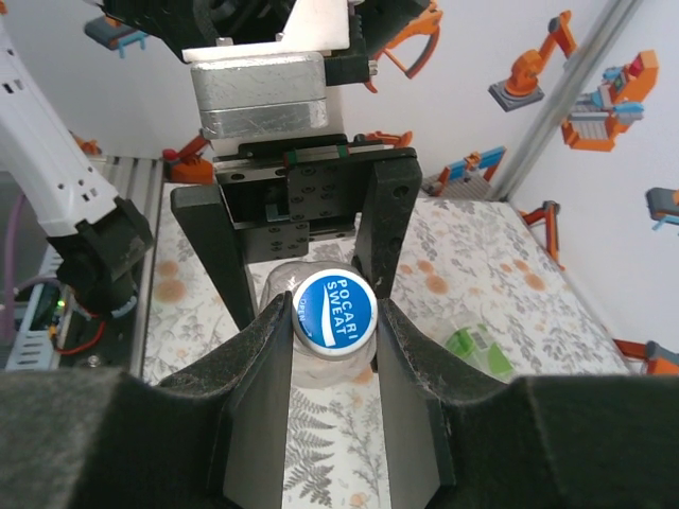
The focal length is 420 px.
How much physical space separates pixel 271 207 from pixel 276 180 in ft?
0.07

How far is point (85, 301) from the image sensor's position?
0.47 meters

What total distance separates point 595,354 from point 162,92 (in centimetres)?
80.5

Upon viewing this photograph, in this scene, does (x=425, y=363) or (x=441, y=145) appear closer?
(x=425, y=363)

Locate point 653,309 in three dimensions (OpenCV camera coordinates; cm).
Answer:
(50.1, 9.1, 66.5)

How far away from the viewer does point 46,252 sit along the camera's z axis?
1.806 feet

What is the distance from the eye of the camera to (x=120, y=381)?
35mm

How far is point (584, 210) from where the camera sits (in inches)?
30.99

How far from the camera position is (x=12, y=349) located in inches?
17.87

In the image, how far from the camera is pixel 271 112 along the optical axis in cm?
13.4

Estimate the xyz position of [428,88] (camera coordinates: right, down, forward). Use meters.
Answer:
(0.156, -0.297, 0.751)

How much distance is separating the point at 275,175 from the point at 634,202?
72.7cm

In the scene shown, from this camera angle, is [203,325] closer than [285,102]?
No

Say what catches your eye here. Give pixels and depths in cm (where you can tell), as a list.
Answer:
- blue cap [334, 308]: 13.3 cm
- green-and-clear scrap [477, 351]
- bottle [326, 371]

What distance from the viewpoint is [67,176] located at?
0.38 m

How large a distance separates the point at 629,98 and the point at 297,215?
29.36 inches

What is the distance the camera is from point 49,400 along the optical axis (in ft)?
0.11

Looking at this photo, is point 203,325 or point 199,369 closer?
point 199,369
